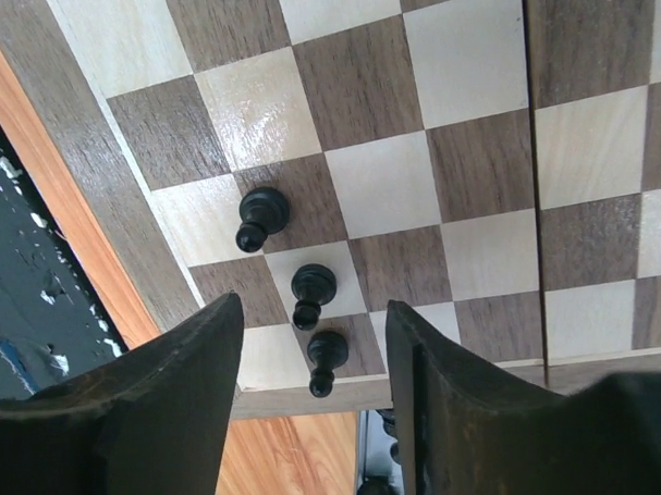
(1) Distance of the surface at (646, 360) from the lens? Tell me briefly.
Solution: Maybe 16.3 cm.
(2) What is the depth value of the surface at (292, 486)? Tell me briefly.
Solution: Roughly 27.4 cm from the viewpoint.
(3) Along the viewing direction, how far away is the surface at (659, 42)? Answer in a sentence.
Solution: That's 11.3 cm.
